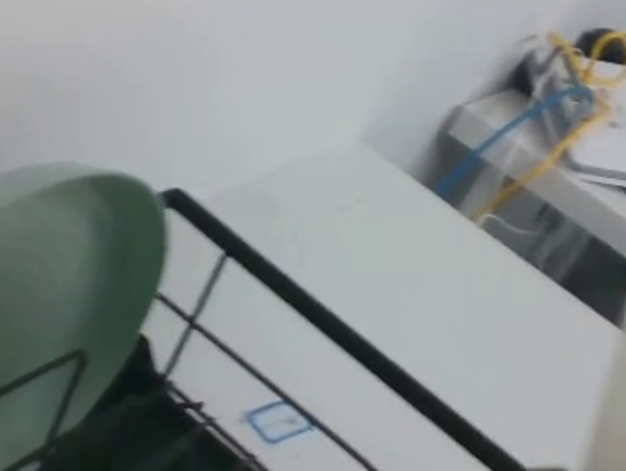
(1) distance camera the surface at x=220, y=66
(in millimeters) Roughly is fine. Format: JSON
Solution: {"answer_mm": 616}
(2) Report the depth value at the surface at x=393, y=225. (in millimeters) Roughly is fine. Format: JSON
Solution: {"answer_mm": 974}
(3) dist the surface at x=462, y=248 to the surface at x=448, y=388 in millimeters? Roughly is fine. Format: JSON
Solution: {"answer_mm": 228}
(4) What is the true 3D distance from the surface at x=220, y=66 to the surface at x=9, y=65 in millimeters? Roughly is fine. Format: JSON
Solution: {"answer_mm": 169}
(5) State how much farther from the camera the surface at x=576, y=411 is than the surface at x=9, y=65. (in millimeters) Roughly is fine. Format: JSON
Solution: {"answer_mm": 398}
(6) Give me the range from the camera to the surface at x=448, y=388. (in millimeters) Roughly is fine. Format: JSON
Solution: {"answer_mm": 804}
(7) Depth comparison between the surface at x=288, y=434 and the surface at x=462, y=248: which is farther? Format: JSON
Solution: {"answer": "surface at x=462, y=248"}
